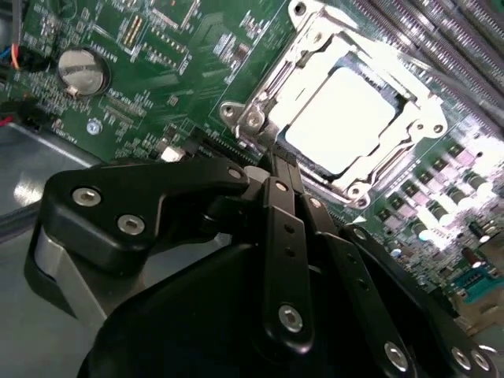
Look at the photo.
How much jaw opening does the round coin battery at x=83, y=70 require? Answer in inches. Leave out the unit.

0.9

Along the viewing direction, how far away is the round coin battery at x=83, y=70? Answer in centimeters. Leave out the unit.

14.1

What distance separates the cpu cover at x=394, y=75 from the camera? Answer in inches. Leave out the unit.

5.8

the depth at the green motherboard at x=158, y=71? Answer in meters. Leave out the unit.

0.147

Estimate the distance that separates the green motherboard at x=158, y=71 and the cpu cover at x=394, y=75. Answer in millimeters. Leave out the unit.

111

